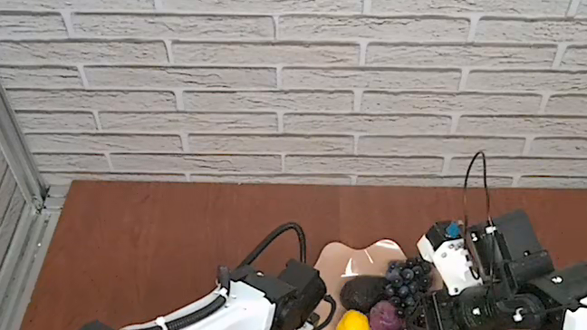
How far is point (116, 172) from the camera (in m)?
1.250
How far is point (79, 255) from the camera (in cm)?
114.2
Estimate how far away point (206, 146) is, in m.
1.200
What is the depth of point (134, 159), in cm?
122.7
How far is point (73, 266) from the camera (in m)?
1.130
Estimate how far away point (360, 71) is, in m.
1.091
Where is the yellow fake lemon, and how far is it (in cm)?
(353, 326), 99.9 cm
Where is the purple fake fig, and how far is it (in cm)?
(384, 317), 100.1 cm
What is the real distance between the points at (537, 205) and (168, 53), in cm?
72.3
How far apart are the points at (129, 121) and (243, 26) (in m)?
0.284
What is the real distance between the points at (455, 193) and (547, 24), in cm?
34.9
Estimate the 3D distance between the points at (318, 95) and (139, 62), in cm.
29.9
